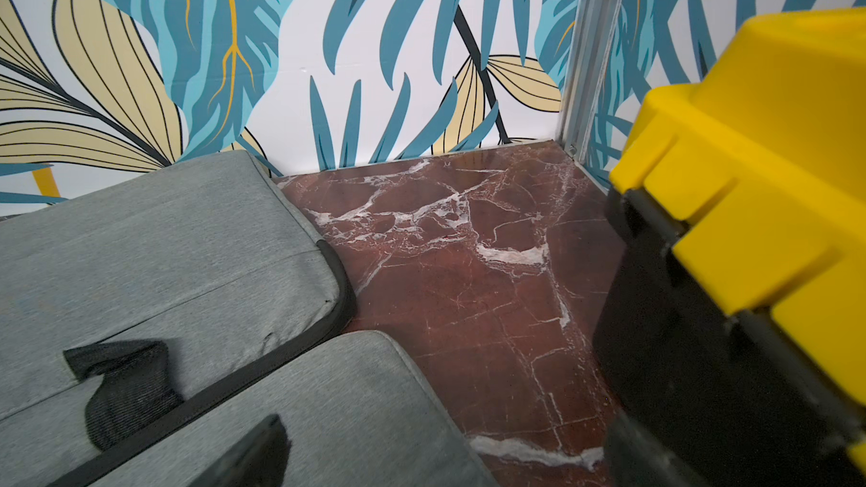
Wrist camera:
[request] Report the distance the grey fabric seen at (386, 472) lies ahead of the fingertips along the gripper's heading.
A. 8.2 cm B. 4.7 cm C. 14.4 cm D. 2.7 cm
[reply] D
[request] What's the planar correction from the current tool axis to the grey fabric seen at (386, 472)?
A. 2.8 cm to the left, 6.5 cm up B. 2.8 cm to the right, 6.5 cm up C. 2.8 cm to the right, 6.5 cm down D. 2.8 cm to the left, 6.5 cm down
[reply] D
